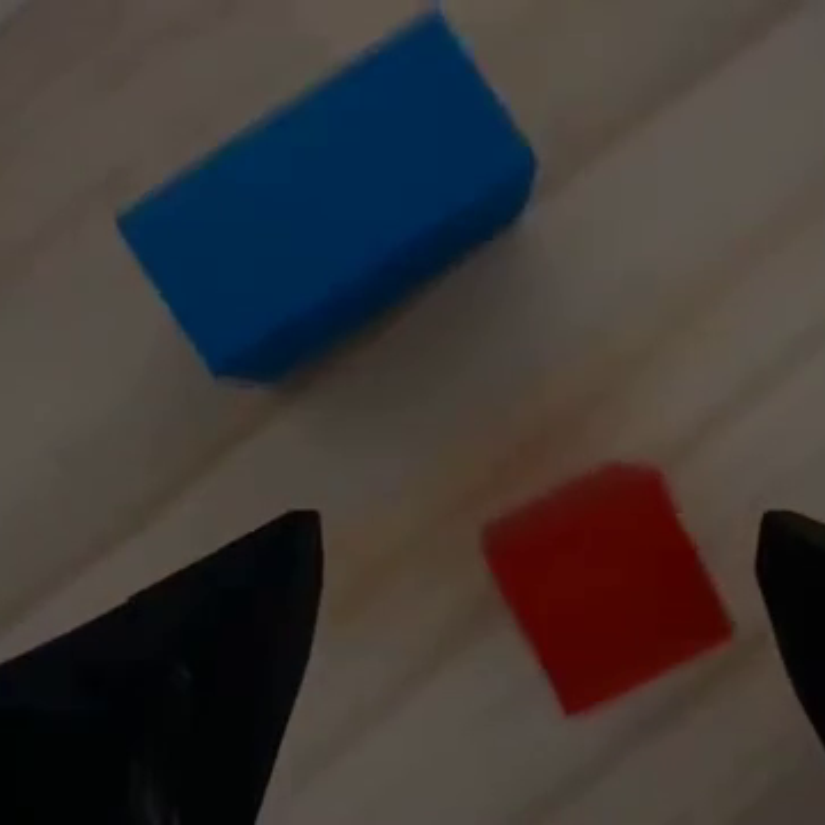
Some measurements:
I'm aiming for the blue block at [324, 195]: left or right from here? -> Left, that's it.
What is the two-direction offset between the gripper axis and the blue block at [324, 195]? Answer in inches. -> Shift 1.4 in to the left and 1.9 in up.
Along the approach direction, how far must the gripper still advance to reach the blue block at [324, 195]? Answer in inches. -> That'd be 0.9 in.
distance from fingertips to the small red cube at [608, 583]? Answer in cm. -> The gap is 1.2 cm.
